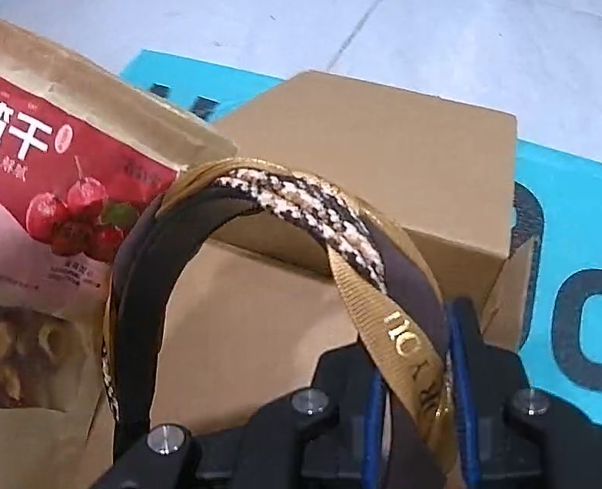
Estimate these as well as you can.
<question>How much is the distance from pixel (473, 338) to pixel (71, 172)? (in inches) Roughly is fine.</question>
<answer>6 in.</answer>
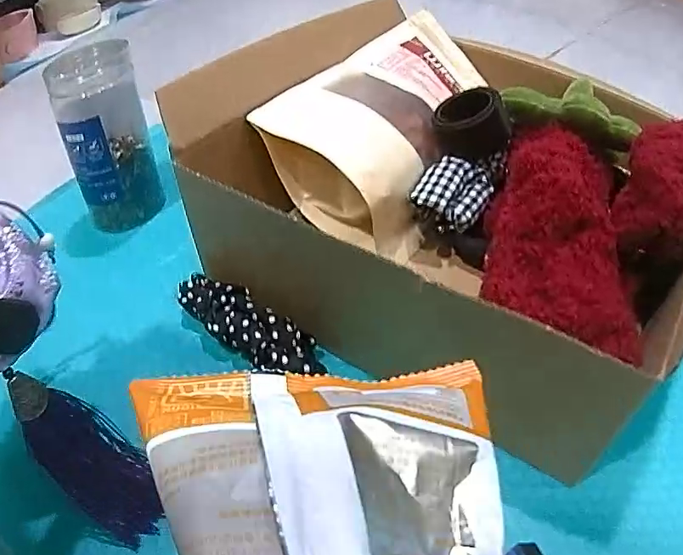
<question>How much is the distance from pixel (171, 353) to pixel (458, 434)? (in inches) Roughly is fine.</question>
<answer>8 in.</answer>
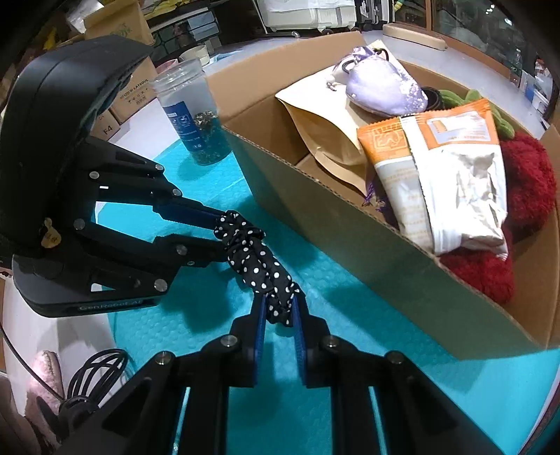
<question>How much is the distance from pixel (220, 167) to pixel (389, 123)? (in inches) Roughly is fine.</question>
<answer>8 in.</answer>
